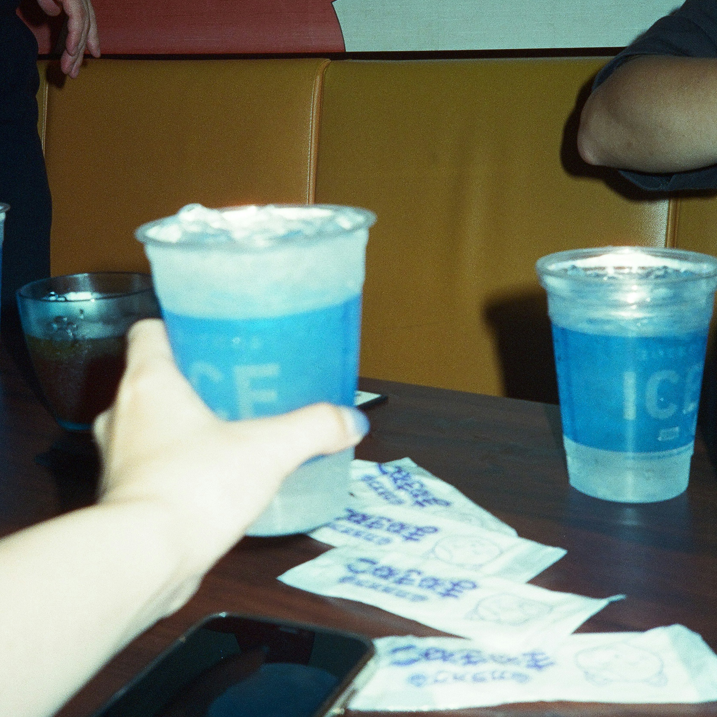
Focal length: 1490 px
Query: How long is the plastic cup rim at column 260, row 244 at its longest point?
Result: 90 millimeters
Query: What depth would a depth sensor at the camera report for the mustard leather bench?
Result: 1491 millimeters
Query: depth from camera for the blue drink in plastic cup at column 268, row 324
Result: 532 millimeters
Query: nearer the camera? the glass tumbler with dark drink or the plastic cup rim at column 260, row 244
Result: the plastic cup rim
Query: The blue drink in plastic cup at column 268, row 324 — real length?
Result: 119 millimeters
